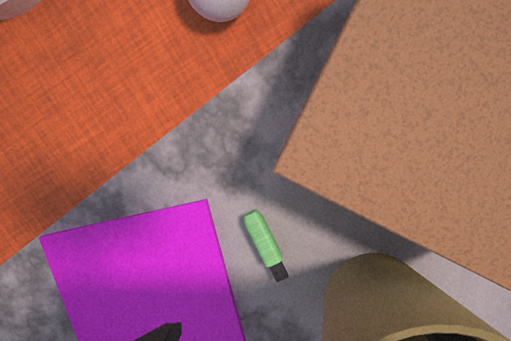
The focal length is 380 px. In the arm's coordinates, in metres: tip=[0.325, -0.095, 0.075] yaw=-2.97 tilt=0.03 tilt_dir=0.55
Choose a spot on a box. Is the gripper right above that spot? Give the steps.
Box: at (462, 124)
Where the gripper would land: (298, 254)
Offset right in the image ≈ 0.065 m
Offset up in the image ≈ 0.081 m
Image right, in the arm's axes = (cos(yaw), sin(yaw)) = (cos(-2.97), sin(-2.97)) = (-0.985, -0.171)
Image up, in the arm's axes = (-sin(yaw), cos(yaw)) = (0.171, -0.985)
Move = offset right · image right + offset up · image up = 0.065 · (-0.985, -0.171) + 0.081 · (0.171, -0.985) = (-0.050, -0.091) m
Target = tip + move = (0.325, -0.095) + (-0.050, -0.091) = (0.275, -0.186) m
Distance to move = √((-0.050)² + (-0.091)²) = 0.104 m
Lined up (within 0.02 m)? 0.104 ≥ 0.02, so no
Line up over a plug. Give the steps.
Plug: at (266, 244)
Where the gripper would land: (298, 254)
Offset right in the image ≈ -0.019 m
Offset up in the image ≈ 0.011 m
Image right, in the arm's axes = (cos(yaw), sin(yaw)) = (cos(-2.97), sin(-2.97)) = (-0.985, -0.171)
Image up, in the arm's axes = (-sin(yaw), cos(yaw)) = (0.171, -0.985)
Move = offset right · image right + offset up · image up = -0.019 · (-0.985, -0.171) + 0.011 · (0.171, -0.985) = (0.021, -0.008) m
Target = tip + move = (0.325, -0.095) + (0.021, -0.008) = (0.346, -0.103) m
Distance to move = √(0.021² + (-0.008)²) = 0.022 m
Lined up before the move (within 0.02 m)? 0.022 ≥ 0.02, so no
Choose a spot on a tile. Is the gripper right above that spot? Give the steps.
Tile: at (149, 284)
Where the gripper would land: (298, 254)
Offset right in the image ≈ -0.095 m
Offset up in the image ≈ -0.018 m
Image right, in the arm's axes = (cos(yaw), sin(yaw)) = (cos(-2.97), sin(-2.97)) = (-0.985, -0.171)
Image up, in the arm's axes = (-sin(yaw), cos(yaw)) = (0.171, -0.985)
Move = offset right · image right + offset up · image up = -0.095 · (-0.985, -0.171) + (-0.018) · (0.171, -0.985) = (0.090, 0.034) m
Target = tip + move = (0.325, -0.095) + (0.090, 0.034) = (0.415, -0.061) m
Distance to move = √(0.090² + 0.034²) = 0.096 m
Lined up (within 0.02 m)? 0.096 ≥ 0.02, so no
